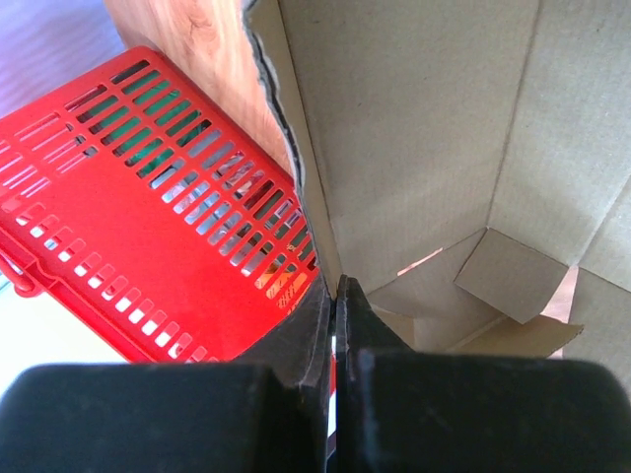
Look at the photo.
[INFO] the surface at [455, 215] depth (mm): 194
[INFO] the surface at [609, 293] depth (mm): 184
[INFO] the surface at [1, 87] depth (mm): 480
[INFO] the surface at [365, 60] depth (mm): 118
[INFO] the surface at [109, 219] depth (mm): 393
